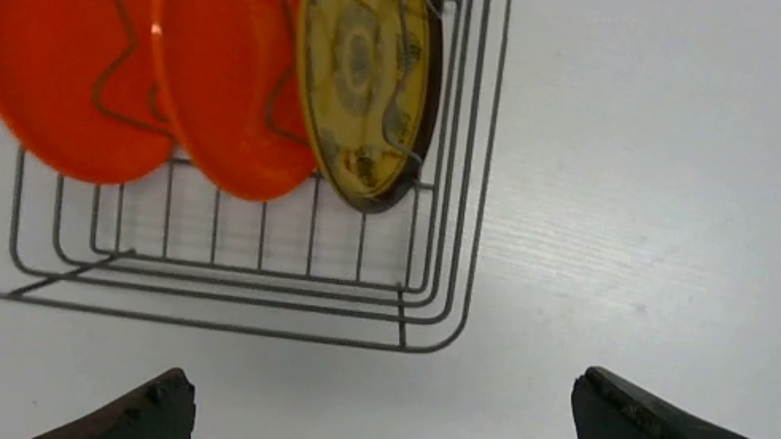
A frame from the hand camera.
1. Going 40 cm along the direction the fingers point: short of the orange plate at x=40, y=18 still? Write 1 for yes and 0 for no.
0
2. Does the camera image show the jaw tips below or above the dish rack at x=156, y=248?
In the camera image, the jaw tips are below the dish rack at x=156, y=248.
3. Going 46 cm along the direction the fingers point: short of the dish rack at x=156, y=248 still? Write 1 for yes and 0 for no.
0
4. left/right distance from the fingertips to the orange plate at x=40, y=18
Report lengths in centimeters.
Roughly 16.1 cm to the left.
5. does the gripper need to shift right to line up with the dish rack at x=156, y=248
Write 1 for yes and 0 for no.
0
